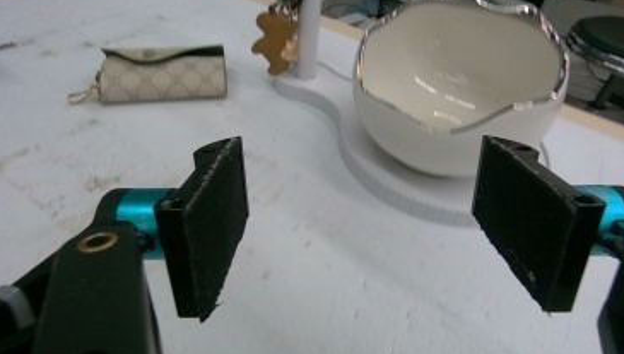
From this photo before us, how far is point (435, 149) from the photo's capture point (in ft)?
0.713

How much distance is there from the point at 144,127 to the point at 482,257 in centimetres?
26.7

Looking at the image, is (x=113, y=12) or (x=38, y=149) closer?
(x=38, y=149)

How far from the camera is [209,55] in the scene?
33.7 cm

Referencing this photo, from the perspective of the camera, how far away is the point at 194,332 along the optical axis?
0.184 meters

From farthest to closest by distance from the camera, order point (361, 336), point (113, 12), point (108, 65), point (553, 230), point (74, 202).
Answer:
point (113, 12), point (108, 65), point (74, 202), point (361, 336), point (553, 230)

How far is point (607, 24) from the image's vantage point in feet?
3.058

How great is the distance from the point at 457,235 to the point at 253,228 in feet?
0.431

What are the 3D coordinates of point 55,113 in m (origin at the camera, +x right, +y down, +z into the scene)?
(-0.206, -0.051, 0.310)

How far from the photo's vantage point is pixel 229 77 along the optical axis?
366 millimetres

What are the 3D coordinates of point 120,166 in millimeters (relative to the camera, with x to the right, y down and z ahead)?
(-134, -7, 268)

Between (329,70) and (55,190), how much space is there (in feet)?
0.792

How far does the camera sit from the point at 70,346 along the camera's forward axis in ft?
0.163

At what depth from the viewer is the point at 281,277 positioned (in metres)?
0.208

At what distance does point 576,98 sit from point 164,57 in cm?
188.0

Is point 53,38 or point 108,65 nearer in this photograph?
point 108,65

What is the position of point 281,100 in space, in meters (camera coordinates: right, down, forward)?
(-0.027, -0.070, 0.342)

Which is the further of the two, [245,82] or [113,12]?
[113,12]

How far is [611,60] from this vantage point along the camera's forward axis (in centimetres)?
83.2

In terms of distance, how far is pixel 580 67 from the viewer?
1.846 m

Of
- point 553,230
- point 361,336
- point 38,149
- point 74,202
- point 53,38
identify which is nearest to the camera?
point 553,230

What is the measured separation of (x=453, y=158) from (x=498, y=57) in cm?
9.6

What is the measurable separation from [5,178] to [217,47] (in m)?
0.192
